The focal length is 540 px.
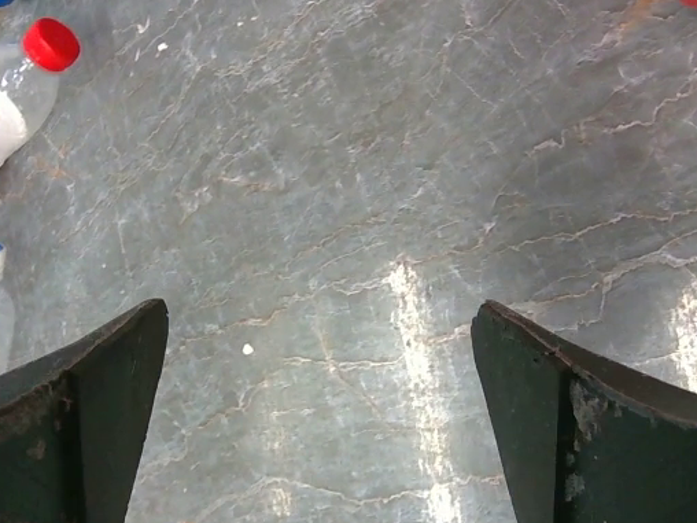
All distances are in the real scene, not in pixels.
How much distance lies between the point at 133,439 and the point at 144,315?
2.9cm

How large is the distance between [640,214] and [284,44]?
201 mm

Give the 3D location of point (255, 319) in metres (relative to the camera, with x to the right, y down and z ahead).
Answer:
(-0.055, 0.034, 0.315)

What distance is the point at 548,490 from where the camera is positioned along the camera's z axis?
104mm

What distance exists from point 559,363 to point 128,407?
91mm

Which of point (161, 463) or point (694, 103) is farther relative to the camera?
point (161, 463)

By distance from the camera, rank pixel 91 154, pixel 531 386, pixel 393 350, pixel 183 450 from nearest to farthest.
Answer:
pixel 531 386 < pixel 393 350 < pixel 183 450 < pixel 91 154

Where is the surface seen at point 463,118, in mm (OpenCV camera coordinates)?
(54, -68, 255)

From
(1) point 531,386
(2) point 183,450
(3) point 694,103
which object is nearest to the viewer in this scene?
(1) point 531,386

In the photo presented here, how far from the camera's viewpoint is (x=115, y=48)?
362 mm

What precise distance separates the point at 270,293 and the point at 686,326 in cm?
20.1

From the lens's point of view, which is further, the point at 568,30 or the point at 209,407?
the point at 209,407

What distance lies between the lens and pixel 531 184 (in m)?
0.243

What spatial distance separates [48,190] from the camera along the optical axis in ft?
1.317

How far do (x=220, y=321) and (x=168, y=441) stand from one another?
0.094m

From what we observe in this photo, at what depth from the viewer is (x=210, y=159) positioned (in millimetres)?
326

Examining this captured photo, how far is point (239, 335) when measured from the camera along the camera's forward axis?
32.1cm

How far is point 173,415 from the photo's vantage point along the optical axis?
348 mm

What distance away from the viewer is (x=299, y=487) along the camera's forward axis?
305 mm

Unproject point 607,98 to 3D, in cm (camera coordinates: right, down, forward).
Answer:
(10.8, -6.9, 22.7)

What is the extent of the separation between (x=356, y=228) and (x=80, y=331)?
240 mm

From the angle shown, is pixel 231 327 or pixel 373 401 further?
pixel 231 327

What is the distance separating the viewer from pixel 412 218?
269mm
